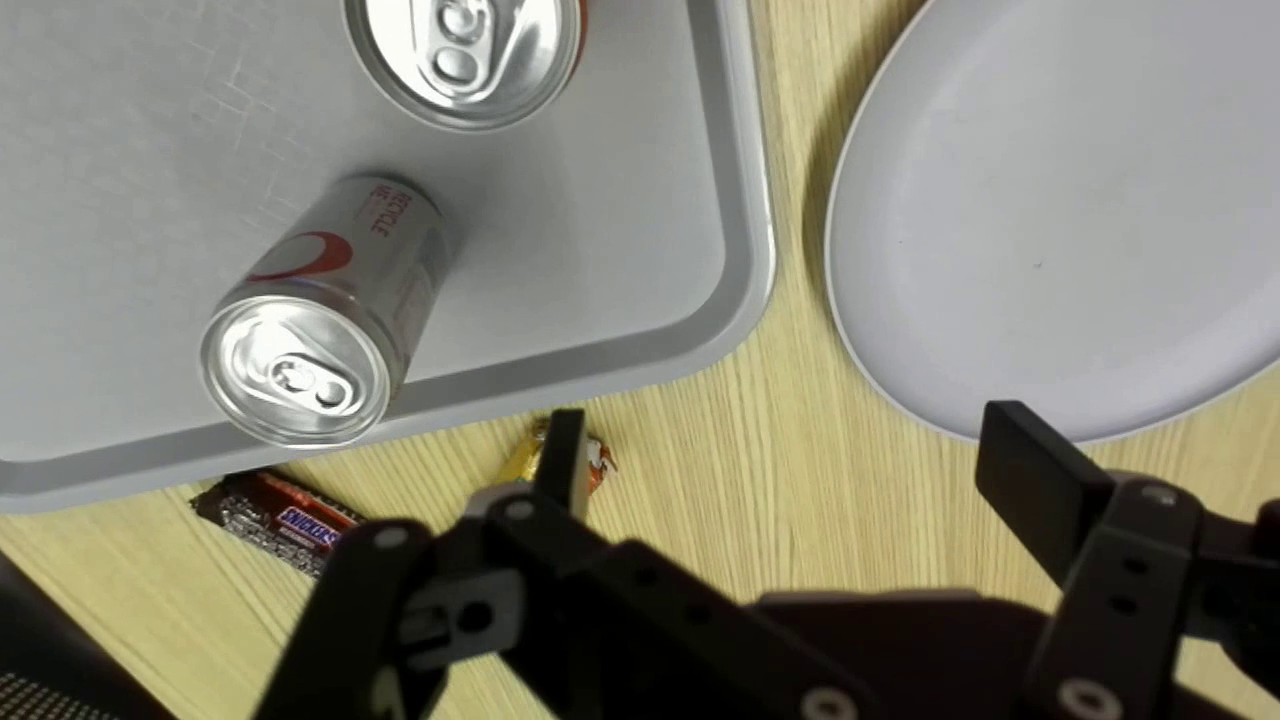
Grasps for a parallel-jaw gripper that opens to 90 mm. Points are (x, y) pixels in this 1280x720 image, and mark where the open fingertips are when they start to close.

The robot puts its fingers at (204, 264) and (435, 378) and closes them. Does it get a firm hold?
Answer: Yes

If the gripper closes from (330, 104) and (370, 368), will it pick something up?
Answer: No

